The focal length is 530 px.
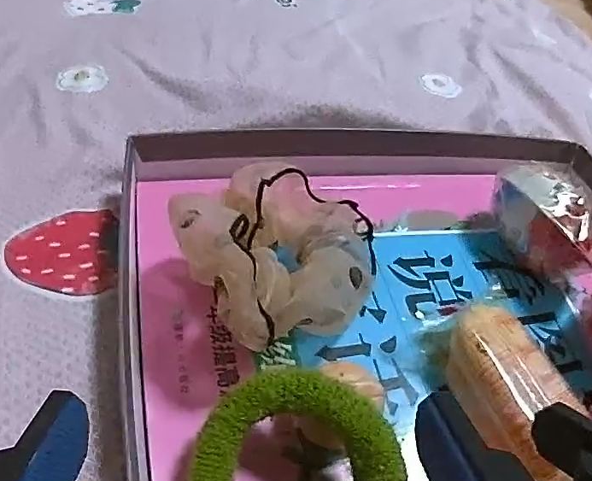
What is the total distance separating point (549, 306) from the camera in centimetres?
26.3

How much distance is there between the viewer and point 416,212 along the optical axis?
0.295 m

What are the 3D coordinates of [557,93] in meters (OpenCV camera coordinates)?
(0.245, -0.137, 0.437)

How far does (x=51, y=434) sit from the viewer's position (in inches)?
3.76

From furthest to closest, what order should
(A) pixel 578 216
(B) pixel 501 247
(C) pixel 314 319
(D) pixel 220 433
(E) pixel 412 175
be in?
(E) pixel 412 175, (B) pixel 501 247, (A) pixel 578 216, (C) pixel 314 319, (D) pixel 220 433

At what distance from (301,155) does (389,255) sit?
0.247ft

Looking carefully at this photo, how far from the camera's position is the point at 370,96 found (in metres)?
0.364

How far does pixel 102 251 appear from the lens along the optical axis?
24.1 cm

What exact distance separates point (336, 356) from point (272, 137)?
0.415 feet

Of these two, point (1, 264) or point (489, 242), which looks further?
point (489, 242)

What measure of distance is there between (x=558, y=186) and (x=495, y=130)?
0.393 ft

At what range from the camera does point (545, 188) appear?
256mm

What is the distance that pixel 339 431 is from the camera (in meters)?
0.161

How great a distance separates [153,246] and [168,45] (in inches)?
8.11

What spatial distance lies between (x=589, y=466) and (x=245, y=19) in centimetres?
42.6

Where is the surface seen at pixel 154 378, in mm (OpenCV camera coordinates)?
(-56, 54, 199)

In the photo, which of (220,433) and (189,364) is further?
(189,364)

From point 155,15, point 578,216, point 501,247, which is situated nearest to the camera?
point 578,216

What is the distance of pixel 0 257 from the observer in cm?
22.5

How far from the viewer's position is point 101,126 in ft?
0.987

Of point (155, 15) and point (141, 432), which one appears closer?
point (141, 432)

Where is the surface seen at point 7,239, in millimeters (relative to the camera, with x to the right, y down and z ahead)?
(-142, -1, 233)

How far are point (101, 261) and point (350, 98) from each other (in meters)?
0.208
